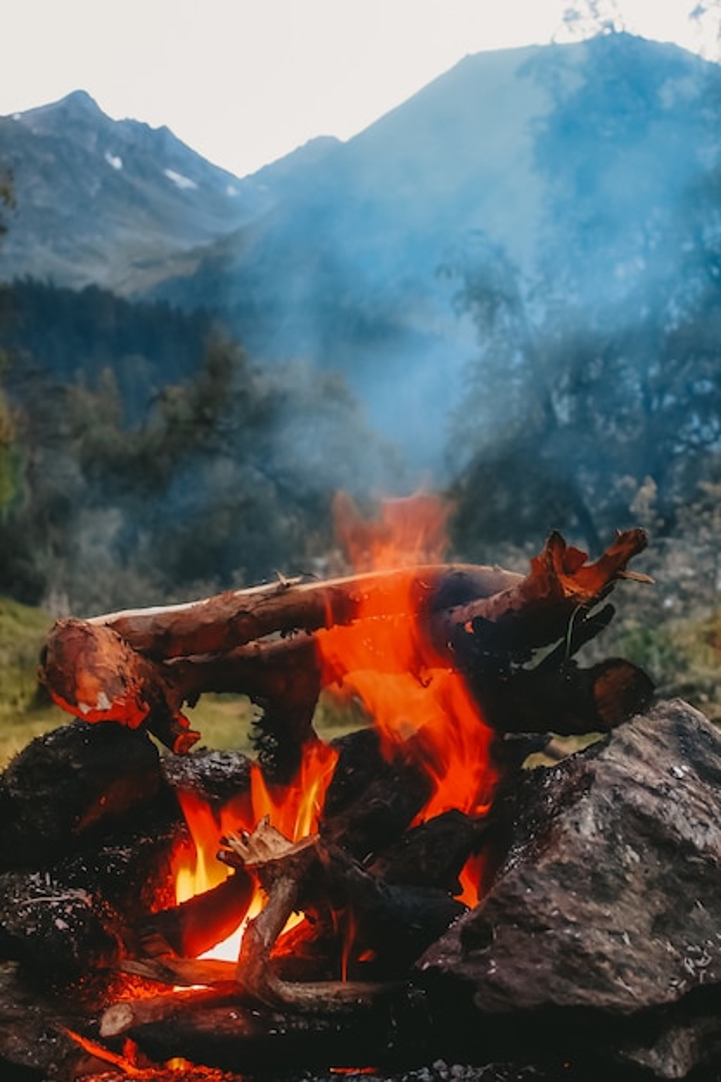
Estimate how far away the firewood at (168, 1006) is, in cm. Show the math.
Endpoints: (99, 1033), (233, 982)
Actual span ≈ 41.2 cm
Span in pixels = √((233 − 99)² + (1033 − 982)²) = 143 px
Focal length ≈ 870 px
Distance from the camera = focal length × actual span ÷ span in pixels = 870 × 41.2 ÷ 143 = 250.7 cm
